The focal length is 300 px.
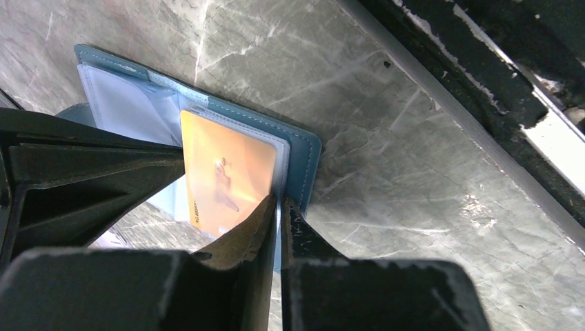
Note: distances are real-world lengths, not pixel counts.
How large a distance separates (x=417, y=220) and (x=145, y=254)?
11.1cm

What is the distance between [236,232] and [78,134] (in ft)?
0.312

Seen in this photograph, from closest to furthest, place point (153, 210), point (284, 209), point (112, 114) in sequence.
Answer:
point (284, 209), point (112, 114), point (153, 210)

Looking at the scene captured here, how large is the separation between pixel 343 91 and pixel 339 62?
1.0cm

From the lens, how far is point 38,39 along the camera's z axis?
205 millimetres

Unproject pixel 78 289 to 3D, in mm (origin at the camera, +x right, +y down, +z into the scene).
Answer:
(-23, 13, 31)

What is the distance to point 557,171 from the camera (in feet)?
0.285

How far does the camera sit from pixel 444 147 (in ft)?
0.331

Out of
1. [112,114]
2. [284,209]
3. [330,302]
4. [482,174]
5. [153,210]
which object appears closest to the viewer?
[330,302]

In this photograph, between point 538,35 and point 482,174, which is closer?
point 538,35

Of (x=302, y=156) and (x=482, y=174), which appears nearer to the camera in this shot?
(x=482, y=174)

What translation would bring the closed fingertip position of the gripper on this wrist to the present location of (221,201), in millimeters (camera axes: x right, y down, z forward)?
(-34, 2, 21)

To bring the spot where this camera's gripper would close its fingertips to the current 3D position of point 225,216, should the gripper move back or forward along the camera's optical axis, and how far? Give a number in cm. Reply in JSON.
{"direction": "forward", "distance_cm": 2.6}

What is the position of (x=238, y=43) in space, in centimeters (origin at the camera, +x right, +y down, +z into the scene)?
(-2.2, -5.1, 12.2)

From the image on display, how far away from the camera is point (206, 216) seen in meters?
0.184

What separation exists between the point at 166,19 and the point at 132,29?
0.028m

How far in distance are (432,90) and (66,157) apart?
14.1 cm

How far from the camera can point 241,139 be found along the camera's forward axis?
0.459 ft

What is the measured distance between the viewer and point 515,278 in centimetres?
11.1

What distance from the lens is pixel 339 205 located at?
0.139 meters

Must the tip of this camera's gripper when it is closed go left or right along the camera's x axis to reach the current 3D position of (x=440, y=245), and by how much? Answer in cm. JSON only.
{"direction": "right", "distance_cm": 6.7}

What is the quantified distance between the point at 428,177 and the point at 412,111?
0.086 ft

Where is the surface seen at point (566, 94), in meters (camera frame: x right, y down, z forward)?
(0.072, -0.019, 0.077)

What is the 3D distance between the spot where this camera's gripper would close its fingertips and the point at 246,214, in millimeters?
27

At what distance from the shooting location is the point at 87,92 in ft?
0.610

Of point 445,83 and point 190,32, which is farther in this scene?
point 190,32

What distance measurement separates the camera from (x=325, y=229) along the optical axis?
15.2cm
